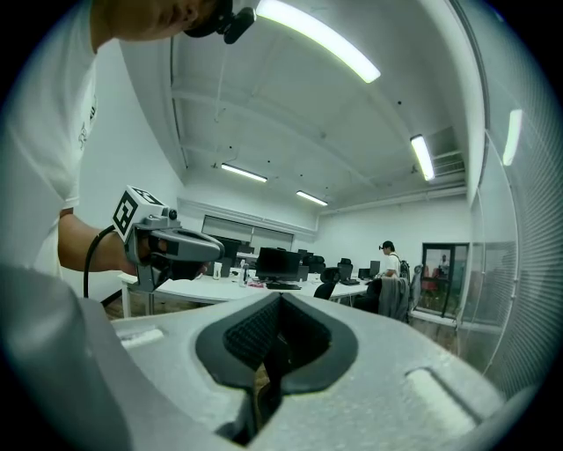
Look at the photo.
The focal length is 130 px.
(1) Where in the image can you see a desk? It may not be in the frame, in which case answer "null".
Solution: column 211, row 286
(2) How much distance lies between point column 288, row 281 and point column 179, row 203, point to point? Report lengths in metres.
Solution: 4.28m
